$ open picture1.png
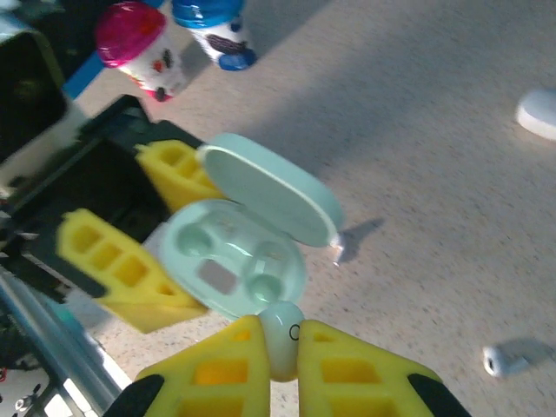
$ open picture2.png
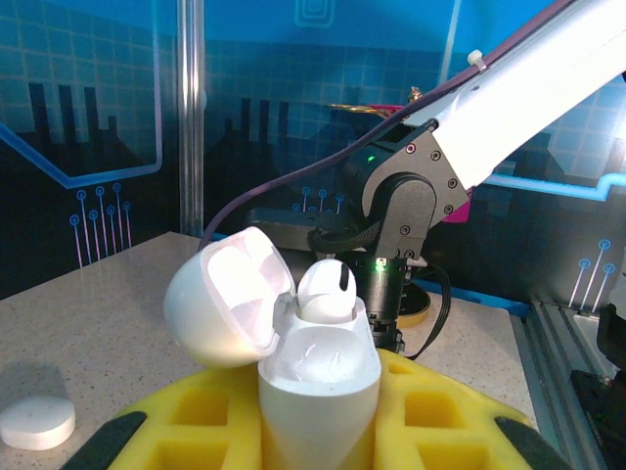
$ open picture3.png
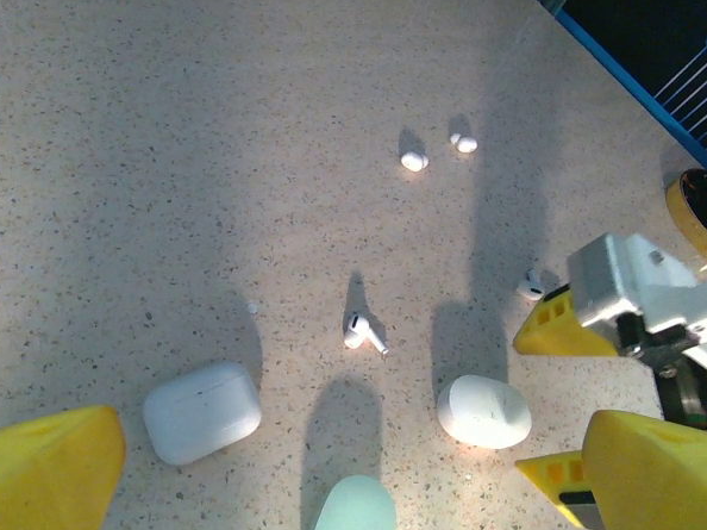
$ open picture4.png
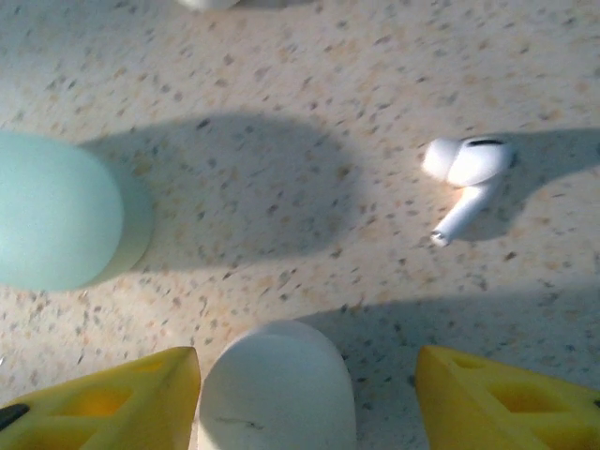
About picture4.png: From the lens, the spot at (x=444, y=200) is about 11 cm away.
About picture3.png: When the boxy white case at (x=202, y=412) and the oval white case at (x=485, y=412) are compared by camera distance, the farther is the oval white case.
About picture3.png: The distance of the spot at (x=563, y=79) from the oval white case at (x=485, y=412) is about 53 cm.
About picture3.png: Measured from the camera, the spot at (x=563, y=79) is 64 cm away.
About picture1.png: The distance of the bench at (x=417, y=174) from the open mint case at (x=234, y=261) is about 29 cm.
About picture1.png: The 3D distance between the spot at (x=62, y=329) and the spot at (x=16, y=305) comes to 9 cm.
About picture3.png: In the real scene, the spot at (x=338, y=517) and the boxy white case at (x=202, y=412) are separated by 9 cm, point to point.
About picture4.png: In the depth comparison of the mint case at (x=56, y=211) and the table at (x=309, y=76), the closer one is the mint case.
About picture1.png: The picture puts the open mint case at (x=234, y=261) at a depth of 13 cm.
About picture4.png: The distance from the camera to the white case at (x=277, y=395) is 9 cm.
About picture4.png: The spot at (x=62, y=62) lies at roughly 12 cm from the camera.
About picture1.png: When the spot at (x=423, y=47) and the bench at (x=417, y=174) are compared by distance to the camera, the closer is the bench at (x=417, y=174).
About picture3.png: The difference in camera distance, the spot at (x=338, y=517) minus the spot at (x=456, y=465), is -6 cm.
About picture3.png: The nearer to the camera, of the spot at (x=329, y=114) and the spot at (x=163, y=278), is the spot at (x=163, y=278).
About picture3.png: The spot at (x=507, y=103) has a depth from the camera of 55 cm.
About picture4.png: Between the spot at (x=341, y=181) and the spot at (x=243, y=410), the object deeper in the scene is the spot at (x=341, y=181).
